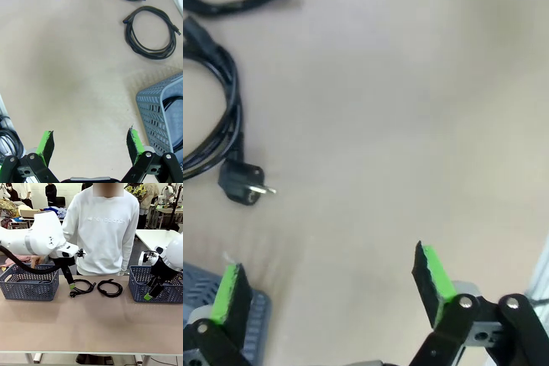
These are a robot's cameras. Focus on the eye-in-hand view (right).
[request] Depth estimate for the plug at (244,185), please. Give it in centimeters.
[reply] It's 26.0 cm away.
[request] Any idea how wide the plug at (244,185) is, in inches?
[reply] My estimate is 1.5 in.
